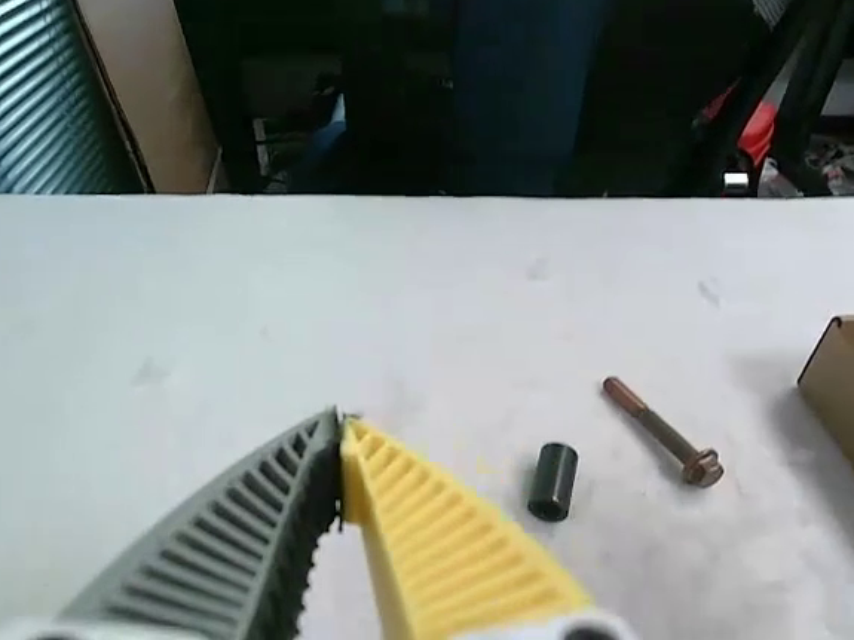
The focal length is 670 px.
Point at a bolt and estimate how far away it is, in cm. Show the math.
Location: (661, 429)
Edges: (620, 379), (715, 483)
Span in pixels = sqrt((715 - 620)**2 + (483 - 379)**2) = 141 px
Physical span ~ 7.1 cm
Distance from the camera = focal length * physical span / span in pixels = 670 * 7.1 / 141 = 33.7 cm
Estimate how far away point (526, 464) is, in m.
0.331
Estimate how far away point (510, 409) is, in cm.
36.0
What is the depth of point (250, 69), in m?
2.013
